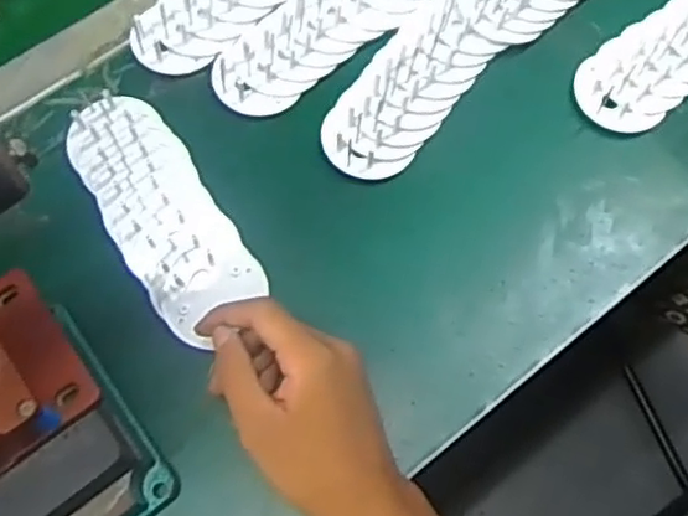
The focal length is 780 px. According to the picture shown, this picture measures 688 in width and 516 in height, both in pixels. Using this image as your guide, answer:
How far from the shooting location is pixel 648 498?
1.101m

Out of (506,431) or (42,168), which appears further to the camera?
(506,431)

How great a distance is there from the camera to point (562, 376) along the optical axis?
43.46 inches

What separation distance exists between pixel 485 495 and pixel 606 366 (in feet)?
0.817

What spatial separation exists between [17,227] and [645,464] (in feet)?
3.047

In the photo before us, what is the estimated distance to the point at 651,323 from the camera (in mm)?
1085

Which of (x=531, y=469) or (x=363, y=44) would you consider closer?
(x=363, y=44)

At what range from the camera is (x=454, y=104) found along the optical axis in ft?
1.704

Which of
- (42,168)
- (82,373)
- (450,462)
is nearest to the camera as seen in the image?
(82,373)

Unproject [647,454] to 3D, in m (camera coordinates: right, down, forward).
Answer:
(0.428, 0.274, 1.105)

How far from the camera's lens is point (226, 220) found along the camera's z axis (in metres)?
0.488

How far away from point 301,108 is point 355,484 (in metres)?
0.254

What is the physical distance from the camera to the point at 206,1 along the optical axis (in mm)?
540

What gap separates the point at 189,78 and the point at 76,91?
77 millimetres

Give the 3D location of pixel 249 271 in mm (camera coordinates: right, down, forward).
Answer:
(-58, 7, 481)

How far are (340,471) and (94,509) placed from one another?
0.423 ft

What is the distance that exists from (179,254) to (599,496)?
2.814 ft

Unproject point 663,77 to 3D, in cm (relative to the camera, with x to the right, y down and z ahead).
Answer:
(21.5, -12.2, 51.4)

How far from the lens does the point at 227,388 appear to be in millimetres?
408

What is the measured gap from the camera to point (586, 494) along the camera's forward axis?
3.663 ft

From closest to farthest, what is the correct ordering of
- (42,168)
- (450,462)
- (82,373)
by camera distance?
(82,373) → (42,168) → (450,462)

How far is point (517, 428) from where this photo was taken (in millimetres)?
1110

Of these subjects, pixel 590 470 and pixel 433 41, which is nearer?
pixel 433 41
